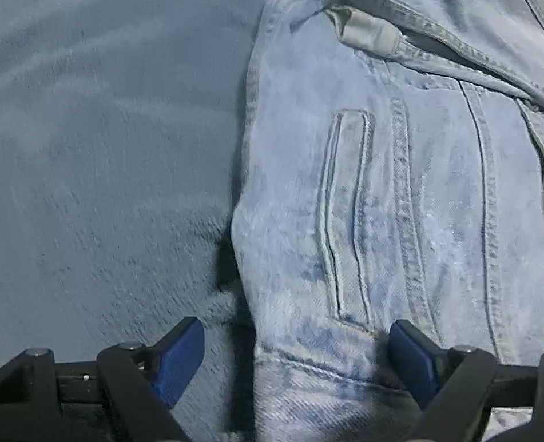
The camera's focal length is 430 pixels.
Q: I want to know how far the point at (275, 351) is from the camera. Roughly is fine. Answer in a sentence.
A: The distance between the lens and the point at (275, 351) is 16 centimeters.
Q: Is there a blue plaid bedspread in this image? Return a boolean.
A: False
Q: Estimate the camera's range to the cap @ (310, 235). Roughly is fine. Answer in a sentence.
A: I can't spot any cap.
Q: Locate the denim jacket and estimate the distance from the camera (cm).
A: (445, 164), 25 centimeters
